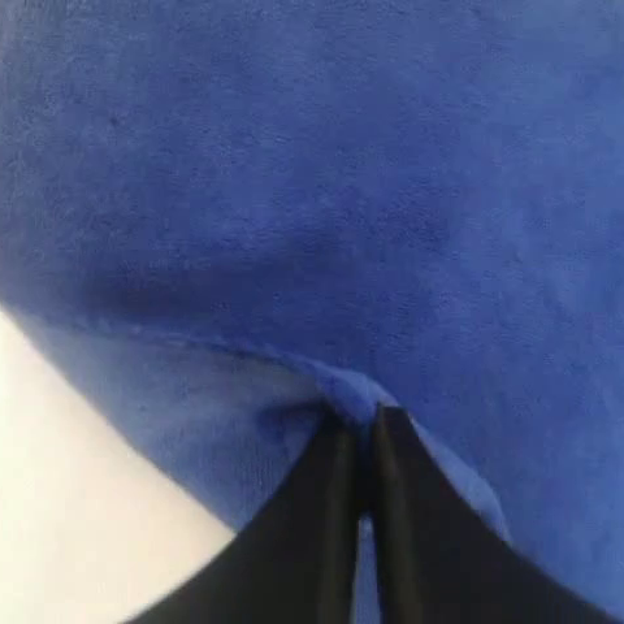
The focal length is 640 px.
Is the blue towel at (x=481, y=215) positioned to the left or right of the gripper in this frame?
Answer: Right.
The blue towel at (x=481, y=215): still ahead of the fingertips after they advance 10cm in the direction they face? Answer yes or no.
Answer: No.
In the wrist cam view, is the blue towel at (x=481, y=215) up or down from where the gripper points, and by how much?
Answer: Up by 2.4cm.
